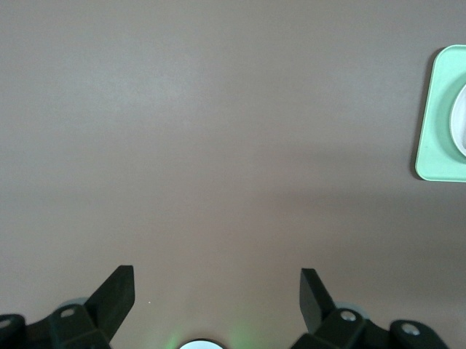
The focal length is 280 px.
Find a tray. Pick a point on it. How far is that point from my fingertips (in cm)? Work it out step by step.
Where the fingertips would meet: pixel (217, 284), depth ≈ 16.4 cm
Tray: pixel (440, 161), depth ≈ 58.4 cm
Forward = object depth − fingertip depth = 58.4 − 16.4 = 42.0 cm
Right of the fingertips ≈ 44.0 cm
Down from the fingertips ≈ -9.5 cm
Distance = √(forward² + right² + down²) = √(42.0² + 44.0² + (-9.5)²) = 61.6 cm
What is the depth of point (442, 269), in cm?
63.5
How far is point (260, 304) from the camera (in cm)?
65.9
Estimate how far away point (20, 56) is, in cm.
55.9
